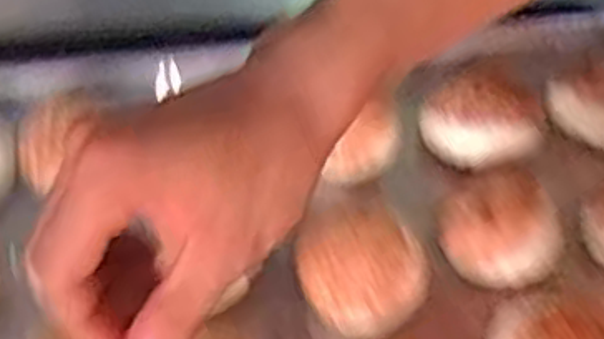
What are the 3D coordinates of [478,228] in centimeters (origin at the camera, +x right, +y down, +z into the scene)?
(8.5, 2.8, 49.1)

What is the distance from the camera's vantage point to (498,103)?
540 millimetres

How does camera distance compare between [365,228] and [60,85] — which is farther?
[60,85]

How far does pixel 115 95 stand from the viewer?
55.8cm

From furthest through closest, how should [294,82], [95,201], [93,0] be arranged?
[93,0]
[294,82]
[95,201]

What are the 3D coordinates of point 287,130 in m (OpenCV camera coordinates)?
(-0.005, -0.013, 0.337)

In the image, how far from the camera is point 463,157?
53.6 cm

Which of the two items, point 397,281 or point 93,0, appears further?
point 93,0

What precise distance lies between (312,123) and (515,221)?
0.596ft

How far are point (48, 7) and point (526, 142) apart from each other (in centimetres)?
44.5

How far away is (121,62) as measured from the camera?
1.859ft

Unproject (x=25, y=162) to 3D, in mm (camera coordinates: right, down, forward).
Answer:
(-150, -4, 521)

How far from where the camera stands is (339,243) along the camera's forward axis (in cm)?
47.5

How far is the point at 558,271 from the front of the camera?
1.611ft

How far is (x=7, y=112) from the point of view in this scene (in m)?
0.537

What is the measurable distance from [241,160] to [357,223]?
0.161 meters

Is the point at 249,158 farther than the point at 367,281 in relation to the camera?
No

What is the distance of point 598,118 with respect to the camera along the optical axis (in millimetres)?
537

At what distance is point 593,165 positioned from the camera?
1.861ft

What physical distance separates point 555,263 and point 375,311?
89 millimetres

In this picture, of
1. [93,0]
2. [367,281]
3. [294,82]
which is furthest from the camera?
[93,0]

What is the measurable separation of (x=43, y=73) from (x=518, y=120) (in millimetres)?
265

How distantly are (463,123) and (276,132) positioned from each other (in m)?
0.220
